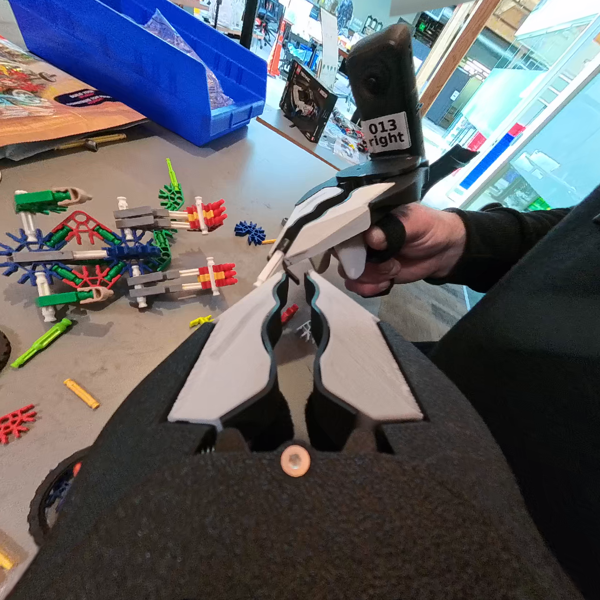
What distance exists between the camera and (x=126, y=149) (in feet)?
1.03

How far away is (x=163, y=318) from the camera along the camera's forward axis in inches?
8.11

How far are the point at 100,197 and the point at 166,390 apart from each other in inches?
10.99

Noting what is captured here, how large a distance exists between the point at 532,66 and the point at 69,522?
19.001ft

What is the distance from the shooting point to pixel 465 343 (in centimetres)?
22.8

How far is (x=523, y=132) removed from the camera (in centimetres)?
310.2

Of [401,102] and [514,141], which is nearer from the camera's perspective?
[401,102]

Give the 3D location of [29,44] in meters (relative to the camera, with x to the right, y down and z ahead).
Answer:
(-0.375, -0.354, 0.349)

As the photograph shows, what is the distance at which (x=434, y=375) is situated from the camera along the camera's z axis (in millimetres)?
74

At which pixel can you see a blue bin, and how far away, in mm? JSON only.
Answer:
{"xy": [156, 68], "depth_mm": 321}

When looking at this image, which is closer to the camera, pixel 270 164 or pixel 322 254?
pixel 322 254

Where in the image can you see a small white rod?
[269, 269]

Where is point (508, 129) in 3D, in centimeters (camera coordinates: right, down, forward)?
(294.3, -240.1, 355.2)

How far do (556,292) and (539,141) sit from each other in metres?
4.13

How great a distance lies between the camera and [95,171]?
0.891 feet

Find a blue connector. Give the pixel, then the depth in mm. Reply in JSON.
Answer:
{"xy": [250, 231], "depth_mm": 306}

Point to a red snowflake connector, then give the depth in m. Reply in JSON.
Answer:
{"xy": [16, 422], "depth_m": 0.137}

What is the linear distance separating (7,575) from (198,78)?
44.6cm

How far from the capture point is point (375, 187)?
0.601 ft

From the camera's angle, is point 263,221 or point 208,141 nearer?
point 263,221

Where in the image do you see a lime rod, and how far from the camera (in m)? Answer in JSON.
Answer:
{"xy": [40, 342], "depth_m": 0.160}

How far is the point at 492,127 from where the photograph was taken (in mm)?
3940

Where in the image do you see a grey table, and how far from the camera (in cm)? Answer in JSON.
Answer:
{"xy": [107, 350], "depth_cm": 17.7}
